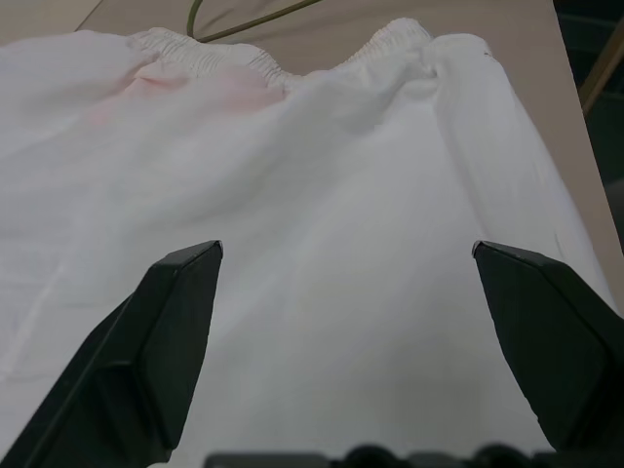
Input: How far away does pixel (325, 182) sit from the point where this was shot? Use mm.
Output: 203
Input: I want the one farther from the camera, the cloth near (341, 196) or pixel (243, 65).
Output: pixel (243, 65)
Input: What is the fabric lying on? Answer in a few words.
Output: A flat beige-brown surface
Input: quick check: pixel (149, 214) or pixel (570, 339) closer to cam?
Output: pixel (570, 339)
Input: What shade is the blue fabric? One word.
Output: White
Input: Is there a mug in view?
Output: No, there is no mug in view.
Input: Need depth of pixel (268, 293) from the camera. Use mm.
Output: 173
